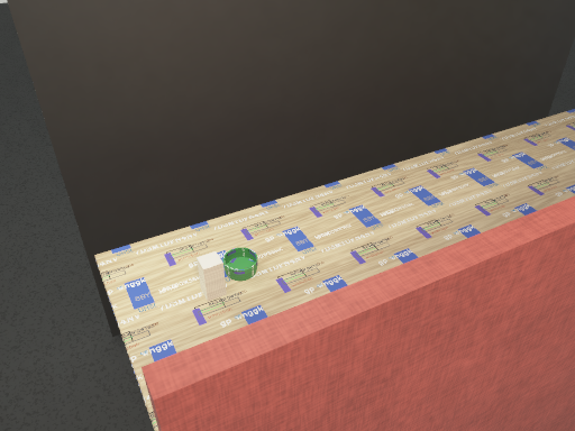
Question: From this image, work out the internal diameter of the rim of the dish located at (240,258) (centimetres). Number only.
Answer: 6.0

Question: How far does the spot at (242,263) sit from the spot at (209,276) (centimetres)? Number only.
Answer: 11.3

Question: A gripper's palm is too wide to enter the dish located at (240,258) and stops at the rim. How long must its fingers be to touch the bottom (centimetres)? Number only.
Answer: 2.2

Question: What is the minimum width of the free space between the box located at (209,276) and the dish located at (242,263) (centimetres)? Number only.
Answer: 1.9

